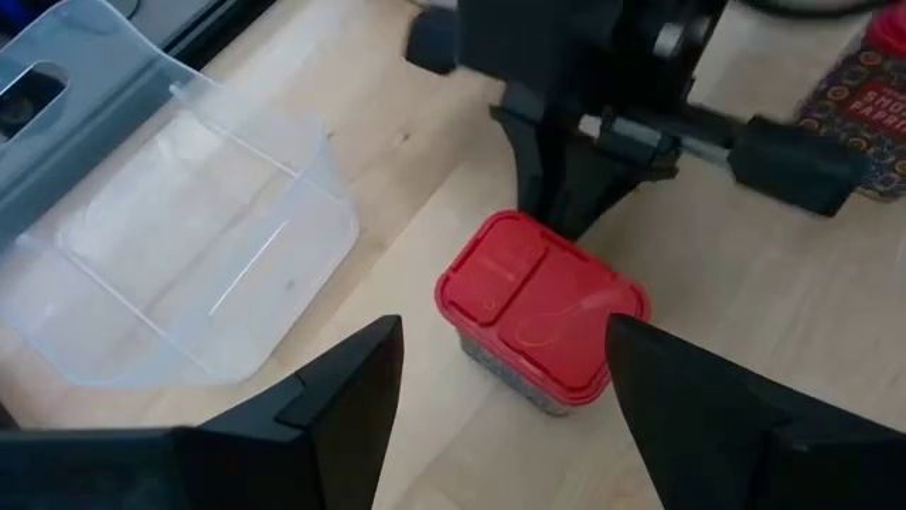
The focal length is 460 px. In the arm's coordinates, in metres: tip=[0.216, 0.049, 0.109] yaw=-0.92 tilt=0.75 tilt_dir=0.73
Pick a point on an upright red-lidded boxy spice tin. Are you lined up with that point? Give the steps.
Upright red-lidded boxy spice tin: pixel (540, 329)
Going straight down, the gripper lands at: (498, 368)
Offset right in the picture ~ 0.014 m
Offset up in the picture ~ 0.012 m
Picture right, in the arm's axes = (cos(yaw), sin(yaw)) = (cos(-0.92), sin(-0.92)) = (0.606, -0.796)
Picture up, in the arm's axes = (-sin(yaw), cos(yaw)) = (0.796, 0.606)
Move = offset right * picture right + offset up * picture up = 0.014 * (0.606, -0.796) + 0.012 * (0.796, 0.606) = (0.018, -0.004) m
Target = tip + move = (0.216, 0.049) + (0.018, -0.004) = (0.234, 0.045) m
Length of the move = sqrt(0.018**2 + (-0.004)**2) = 0.018 m
Lined up (within 0.02 m)? 0.018 < 0.02, so yes
